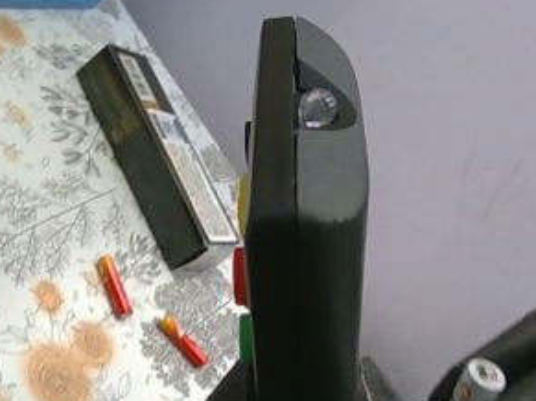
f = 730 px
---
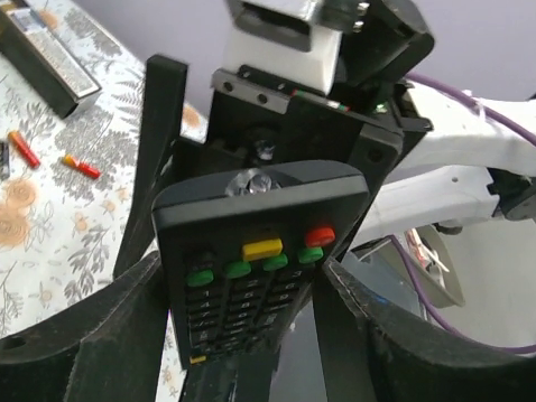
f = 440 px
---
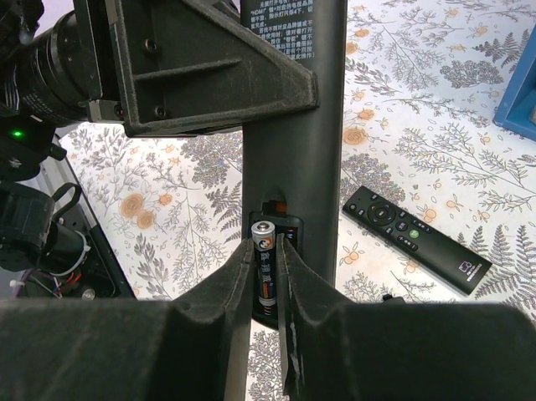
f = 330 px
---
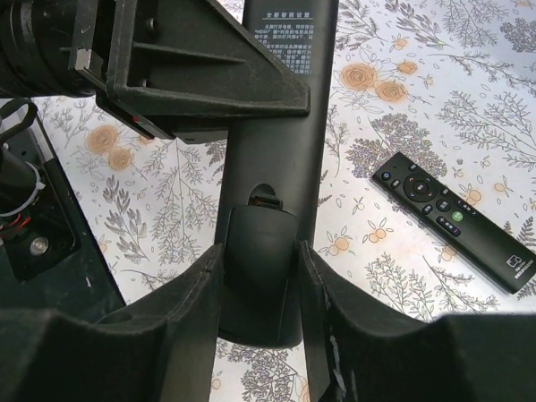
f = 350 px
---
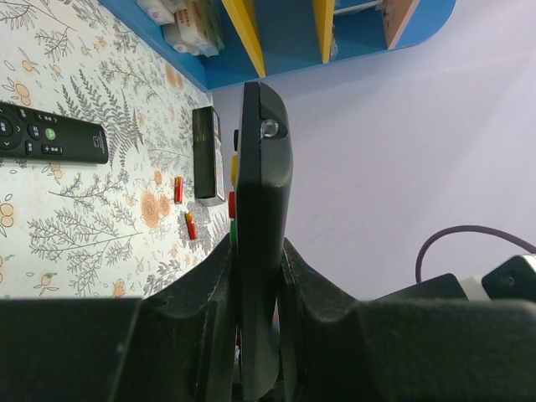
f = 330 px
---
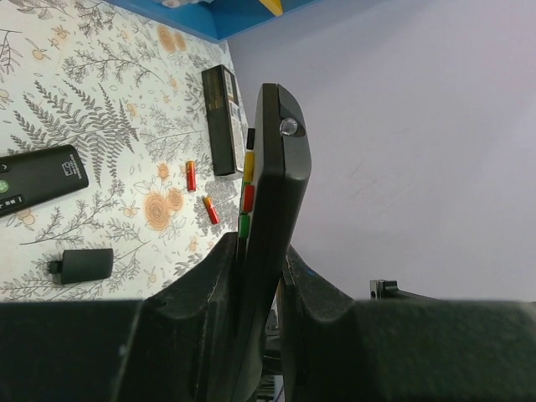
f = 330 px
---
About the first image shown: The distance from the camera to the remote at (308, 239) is seven centimetres.
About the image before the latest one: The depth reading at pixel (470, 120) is seventy-three centimetres.
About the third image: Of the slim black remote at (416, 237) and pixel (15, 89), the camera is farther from the slim black remote at (416, 237).
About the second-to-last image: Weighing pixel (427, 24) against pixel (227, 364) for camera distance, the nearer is pixel (227, 364).
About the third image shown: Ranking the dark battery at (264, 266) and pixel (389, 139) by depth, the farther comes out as pixel (389, 139).
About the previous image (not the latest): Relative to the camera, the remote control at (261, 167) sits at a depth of eight centimetres.
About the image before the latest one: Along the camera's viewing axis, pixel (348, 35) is sixty-six centimetres out.
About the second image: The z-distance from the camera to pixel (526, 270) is one hundred fifty-seven centimetres.
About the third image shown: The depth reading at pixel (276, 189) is fourteen centimetres.
